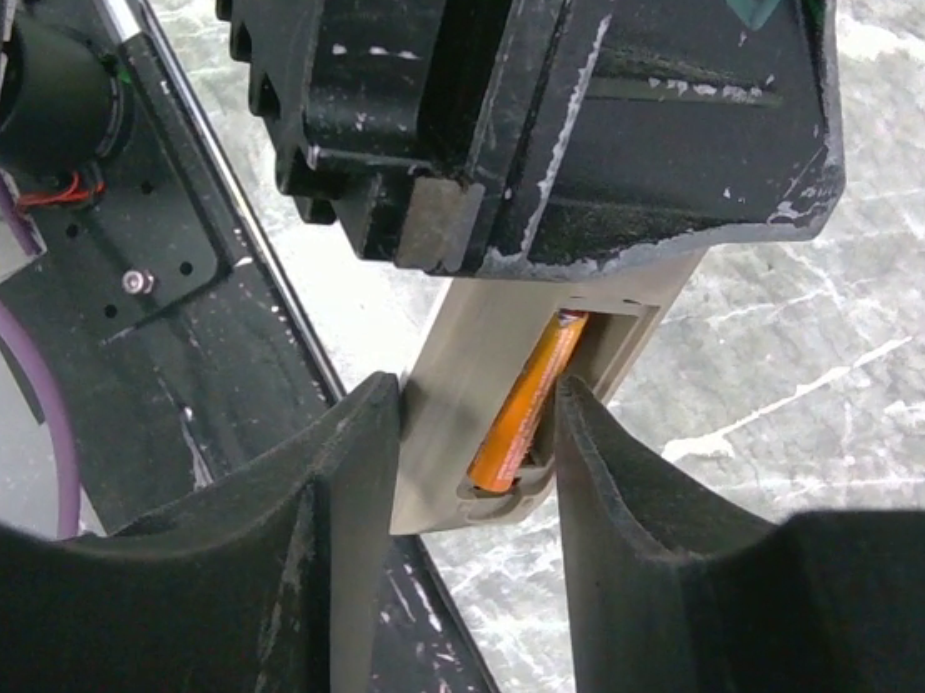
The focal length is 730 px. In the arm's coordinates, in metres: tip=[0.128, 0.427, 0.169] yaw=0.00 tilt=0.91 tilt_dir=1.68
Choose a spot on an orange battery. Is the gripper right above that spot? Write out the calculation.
Orange battery: pixel (500, 457)
Where the gripper would land: (473, 385)
Offset right in the picture ≈ 0.006 m
Offset up in the picture ≈ -0.015 m
Picture right, in the arm's axes = (cos(yaw), sin(yaw)) = (cos(0.00), sin(0.00)) = (1.000, 0.000)
Picture up, in the arm's axes = (-sin(yaw), cos(yaw)) = (0.000, 1.000)
Move = offset right * picture right + offset up * picture up = 0.006 * (1.000, 0.000) + (-0.015) * (0.000, 1.000) = (0.006, -0.015) m
New position = tip + move = (0.128, 0.427) + (0.006, -0.015) = (0.134, 0.412) m
Length of the move = sqrt(0.006^2 + (-0.015)^2) = 0.016 m
Lined up (within 0.02 m)? 0.016 < 0.02, so yes
